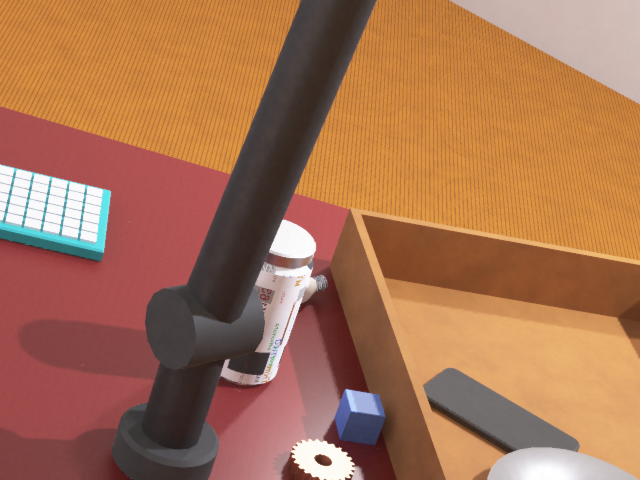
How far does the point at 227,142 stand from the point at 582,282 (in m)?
2.234

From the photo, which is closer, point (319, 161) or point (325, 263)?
point (325, 263)

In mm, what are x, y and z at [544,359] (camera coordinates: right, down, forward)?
(238, 127, 1836)

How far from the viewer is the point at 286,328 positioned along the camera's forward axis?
5.279 ft

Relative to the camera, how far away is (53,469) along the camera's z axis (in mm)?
1440

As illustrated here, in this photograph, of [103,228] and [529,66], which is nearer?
[103,228]

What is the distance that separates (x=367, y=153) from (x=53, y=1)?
934 millimetres

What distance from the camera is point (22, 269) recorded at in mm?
1690

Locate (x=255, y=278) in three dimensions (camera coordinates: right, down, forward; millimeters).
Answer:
(-52, 31, 1382)

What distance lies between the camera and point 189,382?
142.1 centimetres

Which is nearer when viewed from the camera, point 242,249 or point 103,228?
point 242,249

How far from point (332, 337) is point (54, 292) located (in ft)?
0.935

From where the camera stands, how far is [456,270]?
74.67 inches

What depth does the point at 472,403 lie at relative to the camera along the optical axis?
1.702m

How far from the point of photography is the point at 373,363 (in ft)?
5.538

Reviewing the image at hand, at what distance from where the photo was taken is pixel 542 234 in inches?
164.12

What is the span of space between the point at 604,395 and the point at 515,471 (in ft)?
0.773
